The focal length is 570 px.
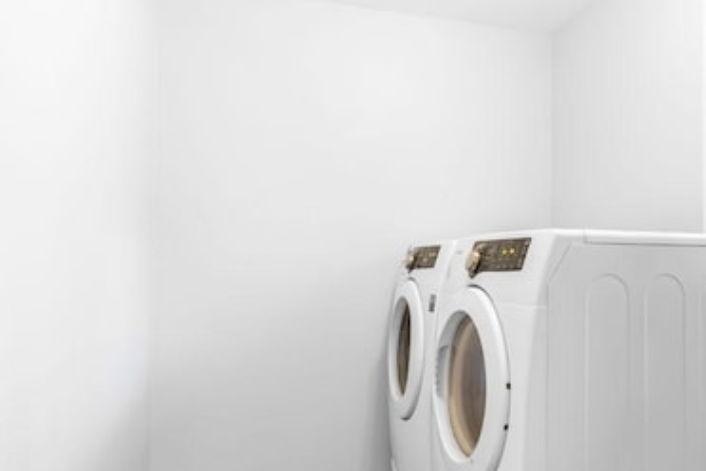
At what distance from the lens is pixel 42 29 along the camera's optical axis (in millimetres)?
1215

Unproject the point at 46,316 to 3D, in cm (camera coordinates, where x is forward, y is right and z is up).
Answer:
(124, -60, -16)

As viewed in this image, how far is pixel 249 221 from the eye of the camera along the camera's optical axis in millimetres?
2446

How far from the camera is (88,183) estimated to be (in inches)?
60.0

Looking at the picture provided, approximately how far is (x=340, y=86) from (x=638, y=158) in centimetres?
129

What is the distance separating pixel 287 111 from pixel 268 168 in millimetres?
258

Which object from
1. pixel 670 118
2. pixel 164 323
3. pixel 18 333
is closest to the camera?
pixel 18 333

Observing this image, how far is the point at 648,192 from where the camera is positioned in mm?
1979

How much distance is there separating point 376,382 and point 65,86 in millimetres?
1662

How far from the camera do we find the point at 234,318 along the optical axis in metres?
2.41

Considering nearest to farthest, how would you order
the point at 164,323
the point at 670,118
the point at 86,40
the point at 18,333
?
1. the point at 18,333
2. the point at 86,40
3. the point at 670,118
4. the point at 164,323

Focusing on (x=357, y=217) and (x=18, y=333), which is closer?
(x=18, y=333)

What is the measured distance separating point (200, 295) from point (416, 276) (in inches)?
35.7

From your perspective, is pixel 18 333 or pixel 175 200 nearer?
pixel 18 333

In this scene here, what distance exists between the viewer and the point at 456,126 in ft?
8.63

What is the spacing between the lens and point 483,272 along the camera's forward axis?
1362 millimetres

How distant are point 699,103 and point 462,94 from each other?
1.12m

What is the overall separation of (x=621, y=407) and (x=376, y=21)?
202 centimetres

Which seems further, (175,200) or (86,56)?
(175,200)

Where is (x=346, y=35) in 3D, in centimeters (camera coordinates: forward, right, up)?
(256, -1, 88)

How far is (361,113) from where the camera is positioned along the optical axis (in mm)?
2546

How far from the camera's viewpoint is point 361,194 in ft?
8.28

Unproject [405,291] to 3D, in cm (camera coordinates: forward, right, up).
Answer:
(213, 21, -21)
